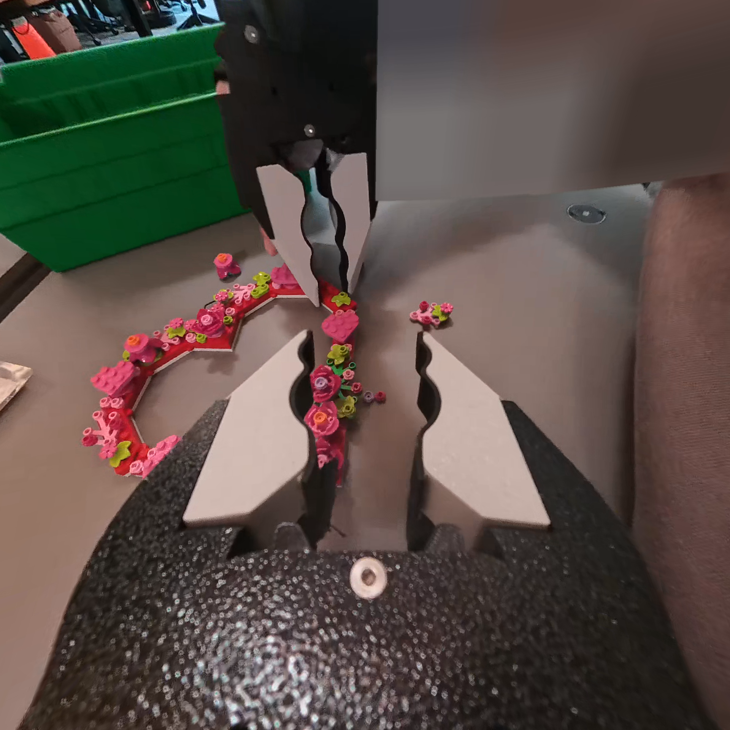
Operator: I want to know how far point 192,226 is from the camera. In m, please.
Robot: ~0.315 m.
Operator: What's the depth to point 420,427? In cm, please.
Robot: ~19.8 cm.
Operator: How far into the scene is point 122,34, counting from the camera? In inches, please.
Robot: ~140.8 in.
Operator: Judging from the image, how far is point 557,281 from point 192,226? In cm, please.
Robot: ~35.1 cm.
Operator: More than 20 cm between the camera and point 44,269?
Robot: Yes.
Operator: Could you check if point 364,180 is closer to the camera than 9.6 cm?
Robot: No.
